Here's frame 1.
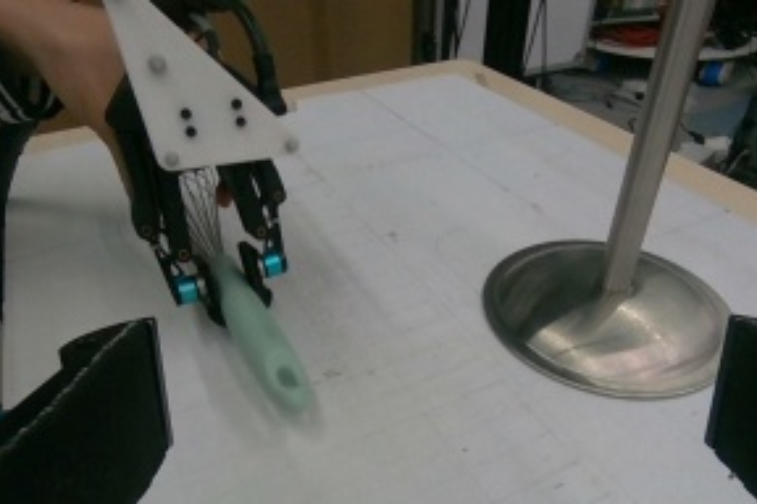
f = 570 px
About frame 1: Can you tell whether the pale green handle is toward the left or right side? left
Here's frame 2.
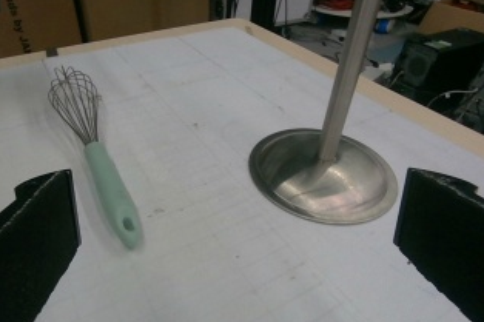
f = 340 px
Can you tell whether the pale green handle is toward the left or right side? left
